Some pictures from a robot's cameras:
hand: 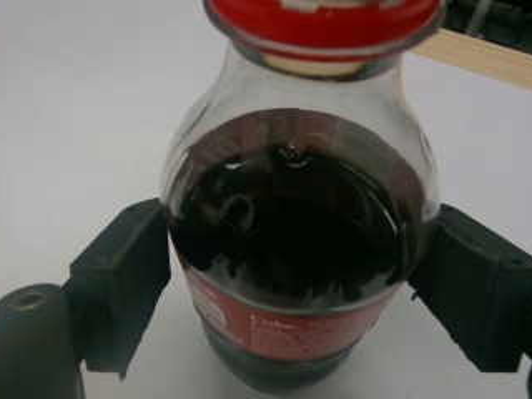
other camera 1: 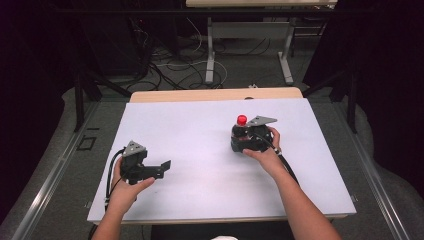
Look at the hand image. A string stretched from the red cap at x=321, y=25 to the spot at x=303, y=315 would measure 0.05 m.
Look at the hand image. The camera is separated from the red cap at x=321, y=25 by 0.05 m.
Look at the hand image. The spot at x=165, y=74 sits 0.28 m from the camera.
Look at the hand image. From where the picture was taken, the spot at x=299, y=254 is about 0.07 m away.
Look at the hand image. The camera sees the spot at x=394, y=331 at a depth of 0.16 m.
